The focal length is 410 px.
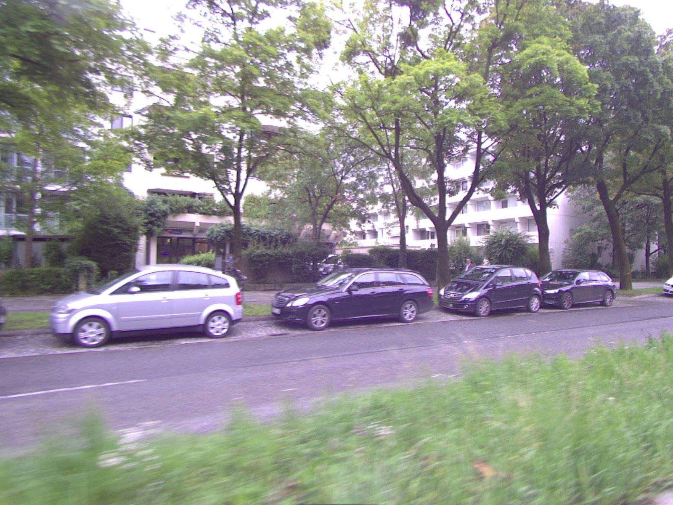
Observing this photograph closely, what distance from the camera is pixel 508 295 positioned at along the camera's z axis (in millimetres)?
13833

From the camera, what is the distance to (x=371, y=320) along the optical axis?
1155cm

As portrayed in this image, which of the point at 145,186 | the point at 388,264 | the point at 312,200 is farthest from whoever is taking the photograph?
the point at 145,186

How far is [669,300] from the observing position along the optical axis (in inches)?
710

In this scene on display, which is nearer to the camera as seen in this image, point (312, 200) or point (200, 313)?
point (200, 313)

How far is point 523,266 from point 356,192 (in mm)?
16024

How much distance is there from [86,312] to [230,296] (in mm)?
2785

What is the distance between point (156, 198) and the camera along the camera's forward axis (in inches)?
1005

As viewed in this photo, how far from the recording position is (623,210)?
35282 millimetres

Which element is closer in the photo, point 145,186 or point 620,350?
point 620,350

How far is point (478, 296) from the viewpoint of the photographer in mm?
13171

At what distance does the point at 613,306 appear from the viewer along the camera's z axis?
14.8m

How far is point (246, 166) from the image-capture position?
1322 cm

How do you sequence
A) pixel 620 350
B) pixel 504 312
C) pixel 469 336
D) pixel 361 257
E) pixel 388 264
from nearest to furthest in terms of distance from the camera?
pixel 620 350 → pixel 469 336 → pixel 504 312 → pixel 361 257 → pixel 388 264

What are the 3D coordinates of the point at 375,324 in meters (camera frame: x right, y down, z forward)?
(1.05, 1.83, 10.99)

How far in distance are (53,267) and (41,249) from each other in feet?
11.0

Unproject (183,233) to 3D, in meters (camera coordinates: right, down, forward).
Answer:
(-10.17, -1.19, 27.70)

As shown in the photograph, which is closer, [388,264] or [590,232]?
[388,264]

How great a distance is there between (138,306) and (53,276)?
10.1m

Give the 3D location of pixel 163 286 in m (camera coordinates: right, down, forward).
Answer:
(-3.90, 0.75, 9.39)

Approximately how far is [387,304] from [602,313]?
23.4ft

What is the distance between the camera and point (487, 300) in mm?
13524

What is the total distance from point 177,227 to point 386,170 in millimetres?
14102
